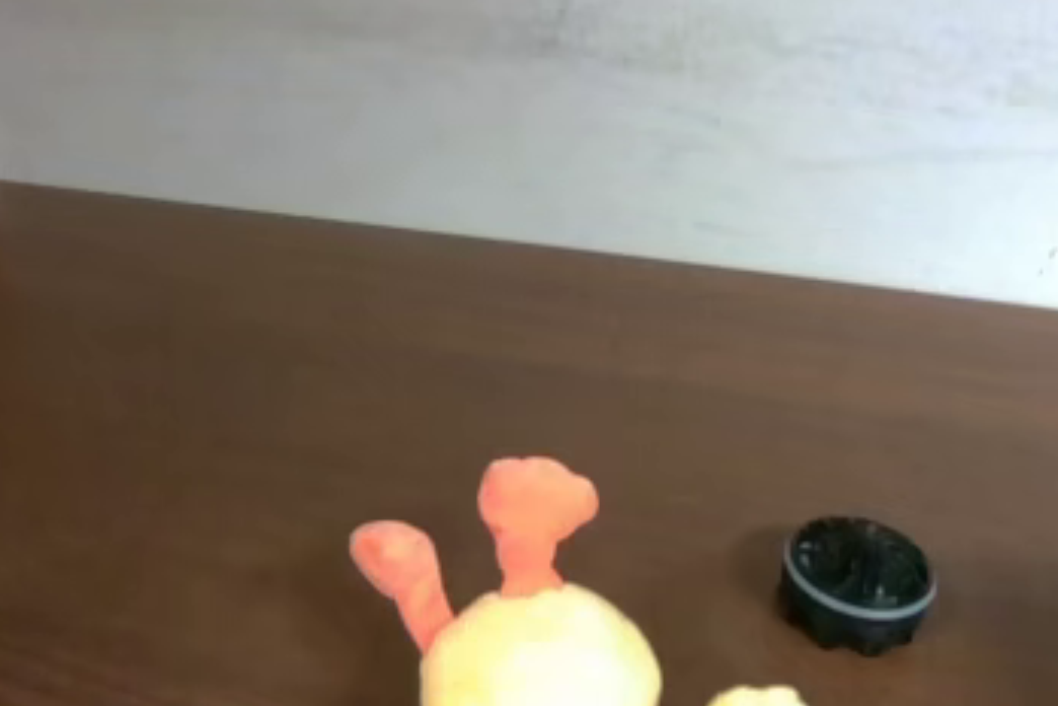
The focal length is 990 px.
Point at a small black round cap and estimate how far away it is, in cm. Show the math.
Pixel: (861, 585)
Edges: (784, 570), (933, 600)
Size in pixels = sqrt((933 - 784)^2 + (600 - 570)^2) = 152 px
Real size: about 5.1 cm
Distance = focal length * real size / size in pixels = 990 * 5.1 / 152 = 33.2 cm
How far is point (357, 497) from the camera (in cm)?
41.0
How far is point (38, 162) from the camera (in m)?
0.691
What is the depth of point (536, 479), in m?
0.286
